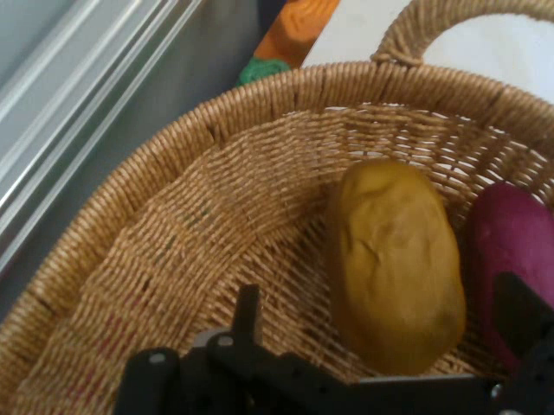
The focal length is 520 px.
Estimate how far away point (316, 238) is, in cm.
27.6
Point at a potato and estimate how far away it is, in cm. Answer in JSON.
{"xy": [393, 259], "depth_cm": 21.1}
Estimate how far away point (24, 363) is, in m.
0.196
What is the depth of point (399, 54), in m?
0.229
